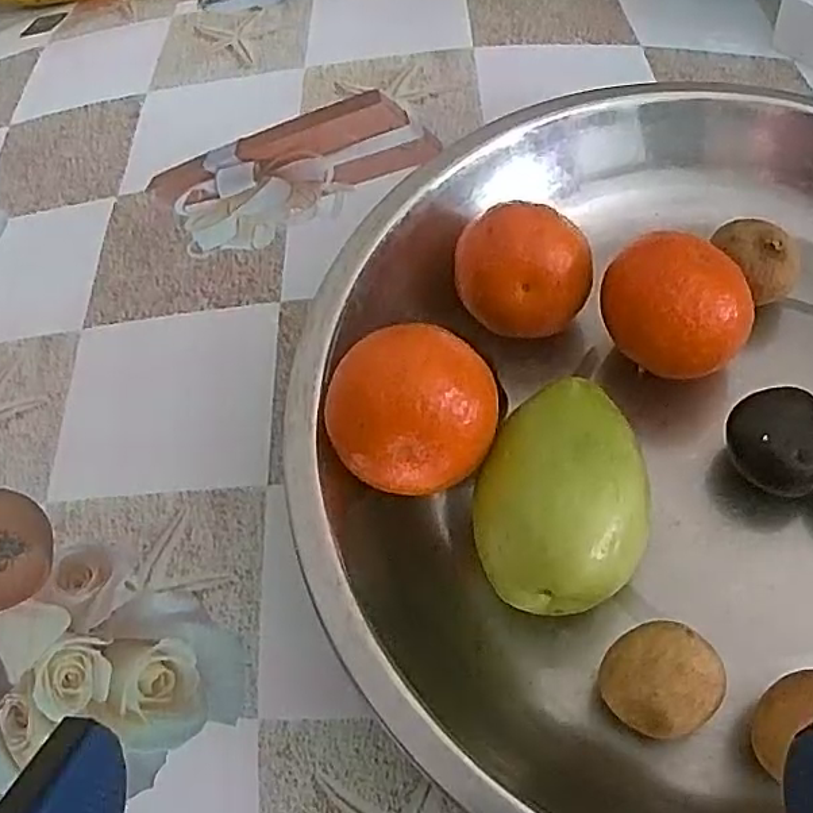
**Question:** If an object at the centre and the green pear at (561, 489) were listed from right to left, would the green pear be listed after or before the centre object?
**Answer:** Before.

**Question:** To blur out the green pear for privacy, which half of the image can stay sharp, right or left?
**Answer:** Left.

